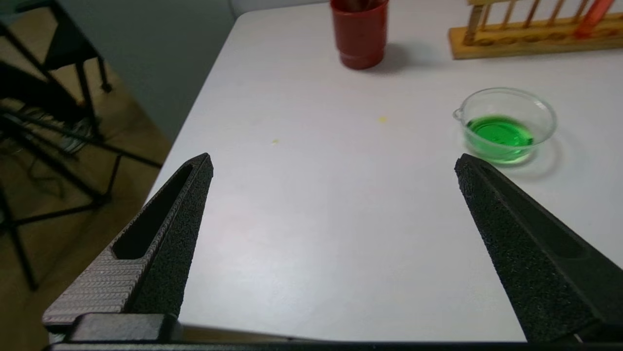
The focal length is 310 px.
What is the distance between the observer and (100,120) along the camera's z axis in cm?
187.9

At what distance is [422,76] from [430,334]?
0.327 metres

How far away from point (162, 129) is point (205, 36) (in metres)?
0.469

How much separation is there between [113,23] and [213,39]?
24.5cm

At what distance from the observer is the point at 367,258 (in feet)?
0.988

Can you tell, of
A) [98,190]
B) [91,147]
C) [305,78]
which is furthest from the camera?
[91,147]

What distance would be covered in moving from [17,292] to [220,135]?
143.6 centimetres

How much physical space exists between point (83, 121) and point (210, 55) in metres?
1.389

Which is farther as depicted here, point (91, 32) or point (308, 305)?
point (91, 32)

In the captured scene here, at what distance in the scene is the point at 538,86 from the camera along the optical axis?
390 millimetres

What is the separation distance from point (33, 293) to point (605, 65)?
1.803m

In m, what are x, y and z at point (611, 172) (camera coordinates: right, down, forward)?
(0.300, 0.000, 0.308)

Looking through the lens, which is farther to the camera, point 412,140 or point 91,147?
point 91,147

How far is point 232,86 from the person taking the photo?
1.632ft

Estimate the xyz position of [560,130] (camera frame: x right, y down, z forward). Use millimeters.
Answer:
(281, -47, 347)

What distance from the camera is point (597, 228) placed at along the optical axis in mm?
280

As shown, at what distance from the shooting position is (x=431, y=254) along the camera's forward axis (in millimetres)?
292

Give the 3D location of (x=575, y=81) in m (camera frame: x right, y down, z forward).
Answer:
(0.331, -0.113, 0.385)

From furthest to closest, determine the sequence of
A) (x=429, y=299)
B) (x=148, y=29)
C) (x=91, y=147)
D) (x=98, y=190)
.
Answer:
(x=91, y=147) → (x=98, y=190) → (x=148, y=29) → (x=429, y=299)

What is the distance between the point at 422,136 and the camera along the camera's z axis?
0.375 m

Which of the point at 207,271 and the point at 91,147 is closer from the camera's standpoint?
the point at 207,271

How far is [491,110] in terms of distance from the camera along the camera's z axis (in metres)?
0.361

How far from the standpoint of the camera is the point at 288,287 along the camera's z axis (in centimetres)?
29.7
